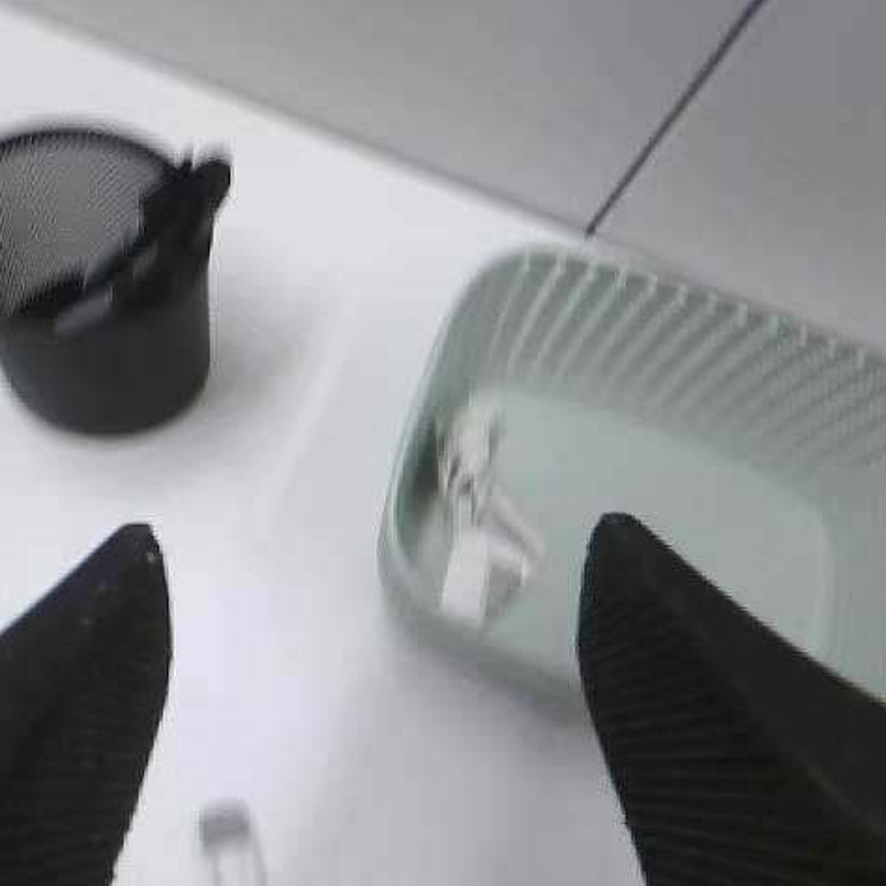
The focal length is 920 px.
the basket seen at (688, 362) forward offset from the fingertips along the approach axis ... 0.227m
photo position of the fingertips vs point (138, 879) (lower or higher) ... Higher
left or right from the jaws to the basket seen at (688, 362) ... Right
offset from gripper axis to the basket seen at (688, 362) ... Right 0.122m, down 0.060m
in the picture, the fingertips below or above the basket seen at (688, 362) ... Below
